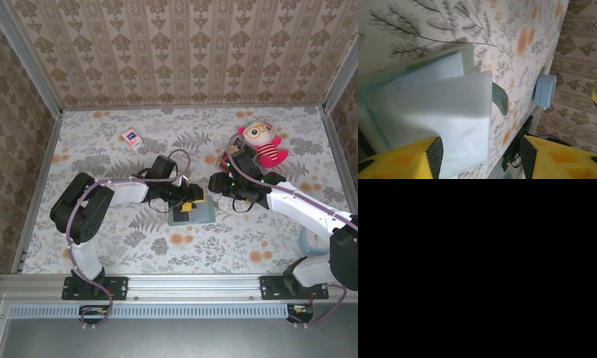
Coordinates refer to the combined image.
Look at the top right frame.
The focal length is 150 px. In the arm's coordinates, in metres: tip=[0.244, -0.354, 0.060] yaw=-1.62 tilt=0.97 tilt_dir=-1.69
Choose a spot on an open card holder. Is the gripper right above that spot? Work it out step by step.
Open card holder: pixel (433, 108)
Spot straight below the gripper: (441, 121)
Offset right in the picture: about -0.004 m
Offset up in the picture: about 0.015 m
Picture right, in the arm's axes = (cos(yaw), sin(yaw)) = (cos(-1.62), sin(-1.62)) = (-0.049, -0.999)
Picture up, in the arm's axes = (-sin(yaw), cos(yaw)) = (0.999, -0.049)
Move = offset right * picture right + offset up * picture up = -0.004 * (-0.049, -0.999) + 0.015 * (0.999, -0.049) = (0.015, 0.003) m
Goal = tip + move = (0.244, -0.354) + (0.015, 0.003) = (0.259, -0.351) m
Length of the move = sqrt(0.015^2 + 0.003^2) = 0.015 m
Lined up (within 0.02 m)? 0.015 < 0.02, so yes
